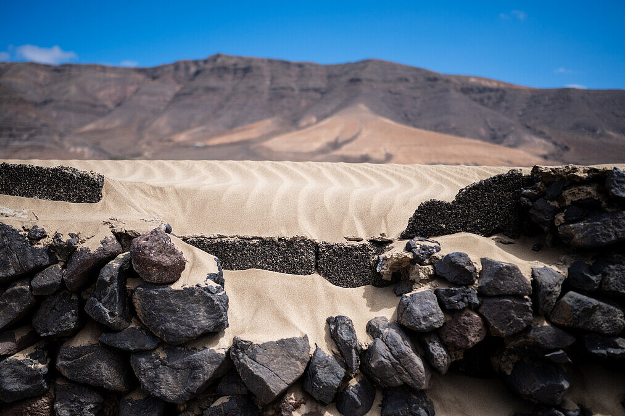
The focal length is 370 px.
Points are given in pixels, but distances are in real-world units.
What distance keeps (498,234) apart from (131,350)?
134 inches

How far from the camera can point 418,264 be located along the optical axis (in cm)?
334

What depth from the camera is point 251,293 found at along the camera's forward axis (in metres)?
3.48

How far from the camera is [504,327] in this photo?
2.98m

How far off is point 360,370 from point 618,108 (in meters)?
42.6

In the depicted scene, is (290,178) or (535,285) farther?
(290,178)

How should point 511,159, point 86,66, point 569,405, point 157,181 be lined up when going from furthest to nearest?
point 86,66, point 511,159, point 157,181, point 569,405

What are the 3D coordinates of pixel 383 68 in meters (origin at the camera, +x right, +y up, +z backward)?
(8.23, 16.22, -43.26)

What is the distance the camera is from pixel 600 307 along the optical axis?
289 centimetres

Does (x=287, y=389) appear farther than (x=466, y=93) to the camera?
No

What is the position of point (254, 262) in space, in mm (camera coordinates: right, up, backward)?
(-572, -531, -3705)

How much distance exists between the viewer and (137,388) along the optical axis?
308 centimetres

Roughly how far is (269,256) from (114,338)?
146 cm

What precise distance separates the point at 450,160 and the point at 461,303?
1933 centimetres

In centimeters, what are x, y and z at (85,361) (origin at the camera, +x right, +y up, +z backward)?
(-180, -121, -298)

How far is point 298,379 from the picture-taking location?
3009 millimetres

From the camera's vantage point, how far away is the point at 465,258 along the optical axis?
3.15 m

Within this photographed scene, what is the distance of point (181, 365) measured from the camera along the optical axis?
2.91 meters

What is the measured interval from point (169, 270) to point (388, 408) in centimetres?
205

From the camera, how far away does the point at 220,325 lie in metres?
3.01

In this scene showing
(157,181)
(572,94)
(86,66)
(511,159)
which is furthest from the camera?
(86,66)

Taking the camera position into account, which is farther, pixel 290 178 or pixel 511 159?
pixel 511 159

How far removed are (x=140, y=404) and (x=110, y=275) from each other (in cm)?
105
